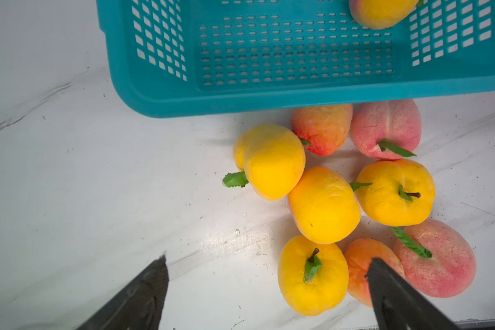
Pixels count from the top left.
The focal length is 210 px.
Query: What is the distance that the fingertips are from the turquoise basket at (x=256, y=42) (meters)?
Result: That's about 0.242 m.
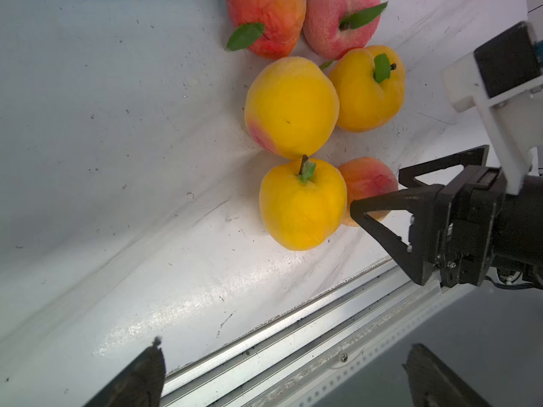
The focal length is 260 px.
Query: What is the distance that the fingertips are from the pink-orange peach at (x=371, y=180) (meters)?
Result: That's about 0.182 m.
